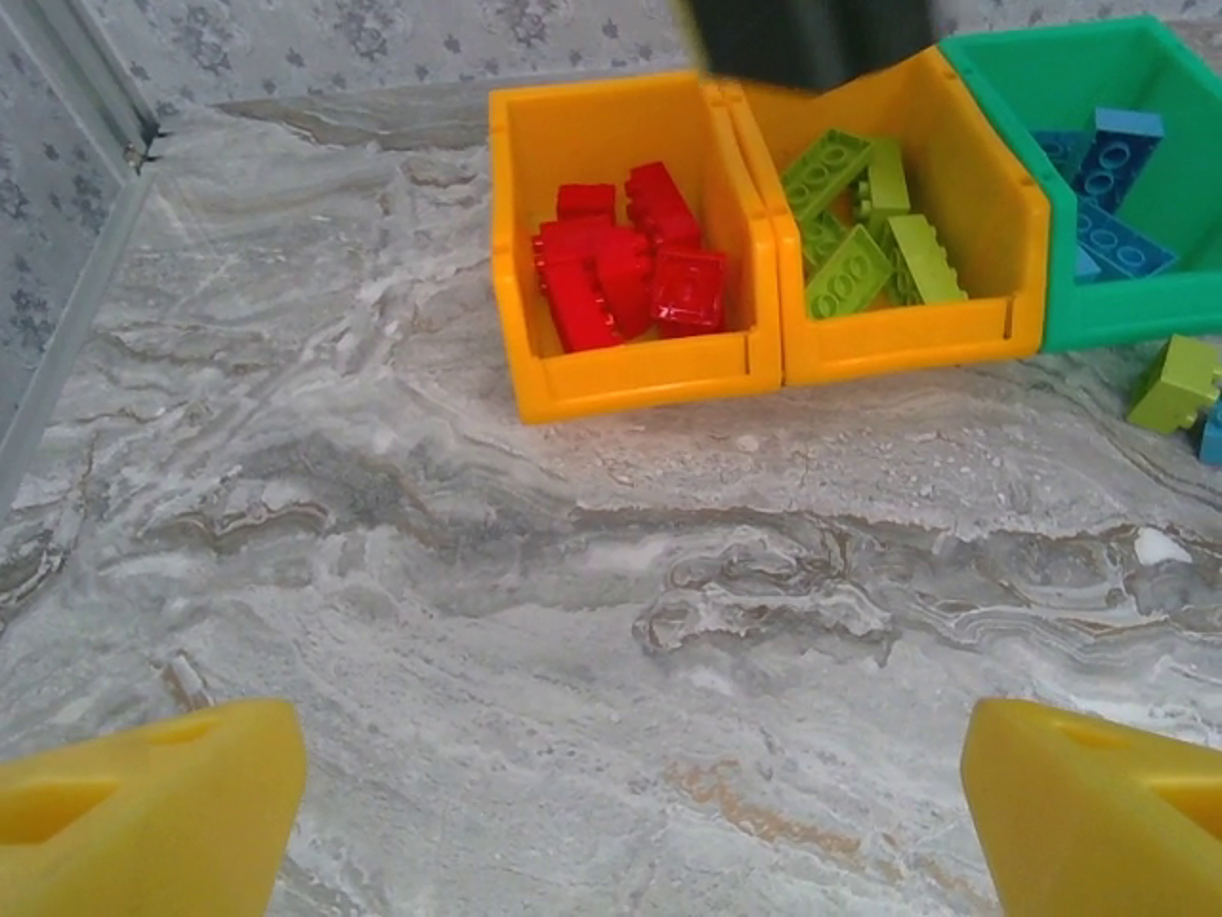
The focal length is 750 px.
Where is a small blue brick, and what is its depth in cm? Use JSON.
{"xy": [1127, 138], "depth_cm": 37.3}
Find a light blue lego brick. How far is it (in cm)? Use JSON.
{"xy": [1089, 272], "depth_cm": 35.6}
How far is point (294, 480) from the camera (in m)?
0.358
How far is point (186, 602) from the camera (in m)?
0.326
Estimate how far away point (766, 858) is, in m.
0.260
